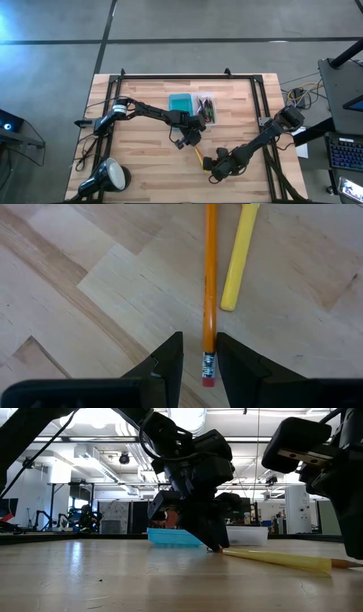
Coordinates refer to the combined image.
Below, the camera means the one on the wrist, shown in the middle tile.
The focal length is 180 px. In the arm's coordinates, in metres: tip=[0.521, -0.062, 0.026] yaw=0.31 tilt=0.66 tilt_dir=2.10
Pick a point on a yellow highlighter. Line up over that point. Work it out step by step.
Yellow highlighter: at (238, 258)
Where the gripper would land: (200, 340)
Error right in the picture ≈ 0.026 m
Error up in the picture ≈ 0.052 m
Picture right, in the arm's axes = (cos(yaw), sin(yaw)) = (cos(0.31), sin(0.31)) = (0.952, 0.305)
Picture up, in the arm's axes = (-sin(yaw), cos(yaw)) = (-0.305, 0.952)
Move = error right * picture right + error up * picture up = 0.026 * (0.952, 0.305) + 0.052 * (-0.305, 0.952) = (0.009, 0.057) m
Target = tip + move = (0.521, -0.062) + (0.009, 0.057) = (0.530, -0.005) m
Distance to move = sqrt(0.009^2 + 0.057^2) = 0.058 m
Lined up already (within 0.02 m)? 0.058 >= 0.02, so no
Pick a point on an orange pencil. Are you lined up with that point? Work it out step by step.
Orange pencil: at (211, 283)
Where the gripper would land: (200, 340)
Error right in the picture ≈ 0.007 m
Error up in the picture ≈ 0.036 m
Picture right, in the arm's axes = (cos(yaw), sin(yaw)) = (cos(0.31), sin(0.31)) = (0.952, 0.305)
Picture up, in the arm's axes = (-sin(yaw), cos(yaw)) = (-0.305, 0.952)
Move = error right * picture right + error up * picture up = 0.007 * (0.952, 0.305) + 0.036 * (-0.305, 0.952) = (-0.004, 0.036) m
Target = tip + move = (0.521, -0.062) + (-0.004, 0.036) = (0.517, -0.026) m
Distance to move = sqrt((-0.004)^2 + 0.036^2) = 0.036 m
Lined up (within 0.02 m)? 0.036 >= 0.02, so no
